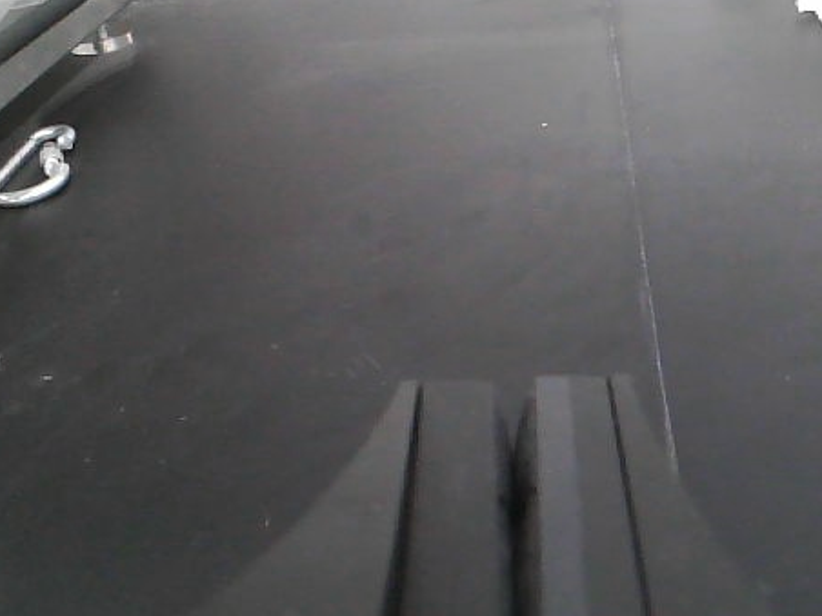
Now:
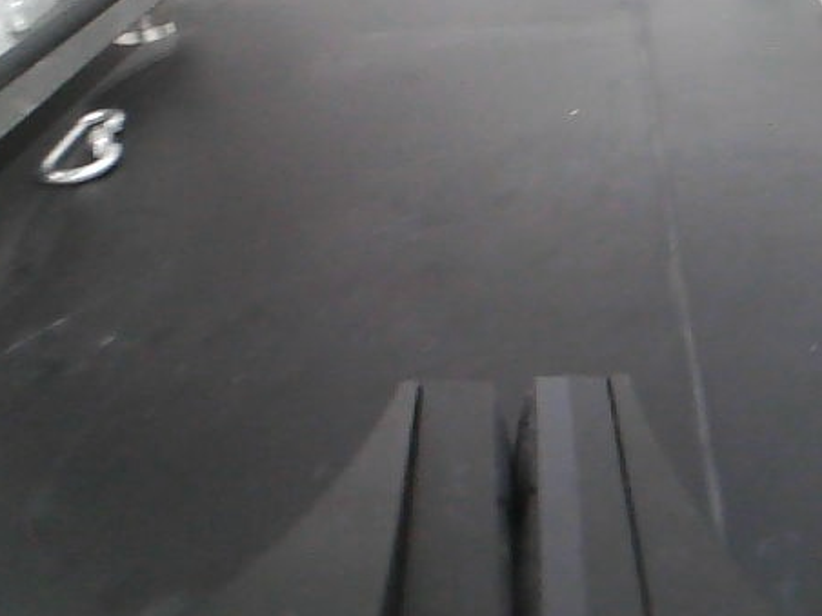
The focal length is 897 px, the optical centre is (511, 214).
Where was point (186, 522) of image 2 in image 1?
[124, 579]
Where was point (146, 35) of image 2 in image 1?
[104, 45]
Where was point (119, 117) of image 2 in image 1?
[69, 134]
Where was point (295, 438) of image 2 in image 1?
[244, 483]
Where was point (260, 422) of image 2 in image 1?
[208, 466]
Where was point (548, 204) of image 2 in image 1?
[515, 223]
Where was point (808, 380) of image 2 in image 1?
[783, 412]
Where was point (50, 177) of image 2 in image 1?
out of view
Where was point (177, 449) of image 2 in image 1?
[117, 497]
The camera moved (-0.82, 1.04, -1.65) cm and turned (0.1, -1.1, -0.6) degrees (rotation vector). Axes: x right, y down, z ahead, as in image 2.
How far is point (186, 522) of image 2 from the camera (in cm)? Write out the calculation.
Same point in image 1: (124, 579)
Lens distortion: small
Corrected for the turn = (124, 579) rotated by (-0.1, 1.1, 0.6) degrees = (140, 574)
Parallax in y = 574 - 522 = 52 px
Pixels from centre = 574 - 214 = 360 px
Depth = (focal length · move down - pixels from centre · move ahead) / parallax = (897 · 1.04 - 360 · (-1.65)) / 52 = (932.88 - (-594)) / 52 = 1526.88 / 52 = 29.4 cm
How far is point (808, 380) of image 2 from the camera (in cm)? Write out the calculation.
Same point in image 1: (783, 412)
Lens distortion: small
Corrected for the turn = (783, 412) rotated by (-0.1, 1.1, 0.6) degrees = (800, 418)
Parallax in y = 418 - 380 = 38 px
Pixels from centre = 418 - 214 = 204 px
Depth = (focal length · move down - pixels from centre · move ahead) / parallax = (897 · 1.04 - 204 · (-1.65)) / 38 = (932.88 - (-336.6)) / 38 = 1269.48 / 38 = 33.4 cm
